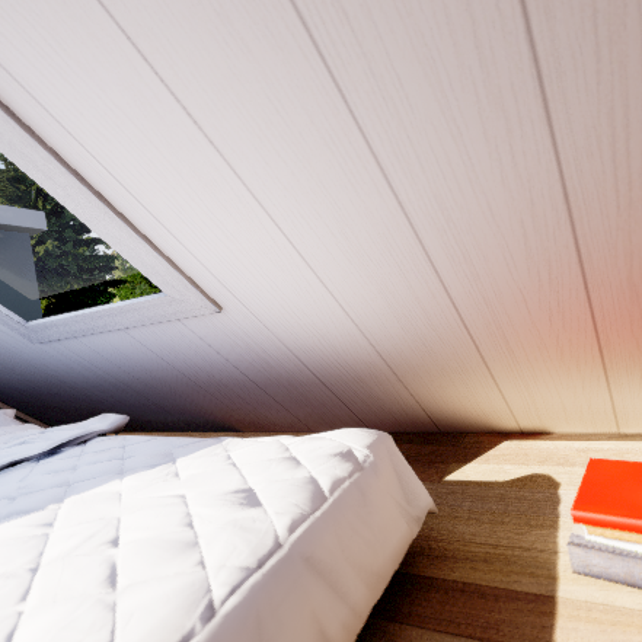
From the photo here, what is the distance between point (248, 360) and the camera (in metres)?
1.37

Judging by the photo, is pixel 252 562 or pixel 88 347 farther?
pixel 88 347

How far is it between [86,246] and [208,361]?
42.2 meters

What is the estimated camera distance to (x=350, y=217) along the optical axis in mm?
812

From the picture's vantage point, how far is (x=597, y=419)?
1.27 metres

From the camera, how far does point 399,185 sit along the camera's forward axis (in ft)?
2.40

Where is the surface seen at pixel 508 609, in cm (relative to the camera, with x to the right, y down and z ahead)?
(28, 43, 78)

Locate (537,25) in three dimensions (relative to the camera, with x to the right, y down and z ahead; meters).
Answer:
(0.25, -0.34, 0.50)

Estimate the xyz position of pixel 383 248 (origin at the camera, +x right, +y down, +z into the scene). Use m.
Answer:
(0.12, -0.14, 0.86)

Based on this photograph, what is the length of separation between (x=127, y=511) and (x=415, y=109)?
734 mm

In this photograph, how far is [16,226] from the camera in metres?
2.33

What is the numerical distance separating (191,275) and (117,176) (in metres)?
0.29

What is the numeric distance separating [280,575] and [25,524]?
448 mm

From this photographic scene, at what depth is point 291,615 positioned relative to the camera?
0.59 metres

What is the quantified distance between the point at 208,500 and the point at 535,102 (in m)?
0.72

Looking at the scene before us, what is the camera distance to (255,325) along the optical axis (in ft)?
3.92

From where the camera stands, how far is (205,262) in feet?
3.30

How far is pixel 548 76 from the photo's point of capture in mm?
548

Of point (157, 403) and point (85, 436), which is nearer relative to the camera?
point (85, 436)

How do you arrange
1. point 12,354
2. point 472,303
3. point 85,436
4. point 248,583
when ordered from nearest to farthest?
point 248,583 → point 472,303 → point 85,436 → point 12,354

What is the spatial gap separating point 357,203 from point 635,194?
0.41 metres

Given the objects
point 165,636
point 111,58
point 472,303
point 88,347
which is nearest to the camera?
point 165,636

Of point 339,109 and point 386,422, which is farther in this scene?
point 386,422
